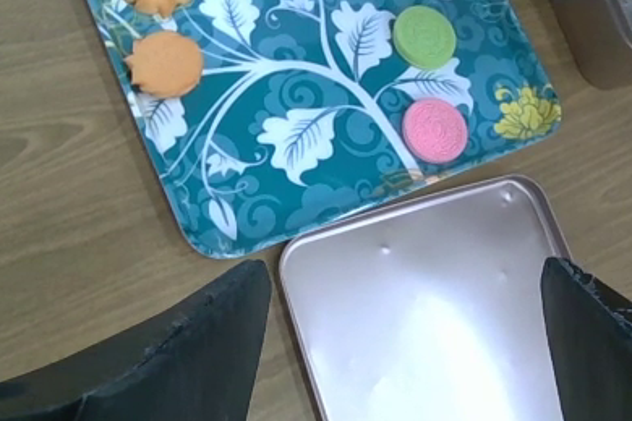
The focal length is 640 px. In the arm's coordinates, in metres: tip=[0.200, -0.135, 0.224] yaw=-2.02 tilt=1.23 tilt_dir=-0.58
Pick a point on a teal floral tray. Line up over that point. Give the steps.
Teal floral tray: at (284, 144)
Spot straight below the gripper: (274, 353)
Error right in the image ≈ -0.002 m
Error up in the image ≈ 0.119 m
Image right, in the arm's axes = (cos(yaw), sin(yaw)) = (cos(-2.02), sin(-2.02)) = (-0.434, -0.901)
Image up, in the arm's axes = (-sin(yaw), cos(yaw)) = (0.901, -0.434)
Move = error right × image right + error up × image up = -0.002 × (-0.434, -0.901) + 0.119 × (0.901, -0.434) = (0.108, -0.050) m
Target = tip + move = (0.200, -0.135) + (0.108, -0.050) = (0.308, -0.185) m
Distance to move = √(0.108² + (-0.050)²) = 0.119 m
Lined up before the move (within 0.02 m)? 0.119 ≥ 0.02, so no
